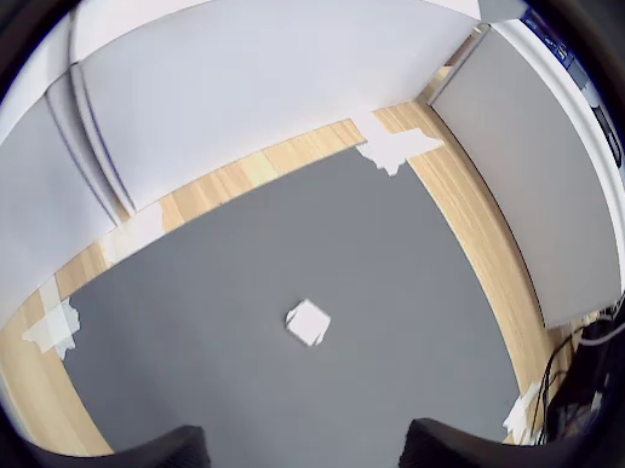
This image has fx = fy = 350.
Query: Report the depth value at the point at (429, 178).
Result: about 34.1 cm
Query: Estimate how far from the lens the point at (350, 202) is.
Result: about 30.5 cm
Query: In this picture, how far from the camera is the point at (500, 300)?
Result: about 31.5 cm
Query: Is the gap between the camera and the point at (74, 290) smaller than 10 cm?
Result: no
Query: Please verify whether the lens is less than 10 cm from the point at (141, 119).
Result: no
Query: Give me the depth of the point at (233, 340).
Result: about 24.0 cm
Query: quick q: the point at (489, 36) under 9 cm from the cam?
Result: no
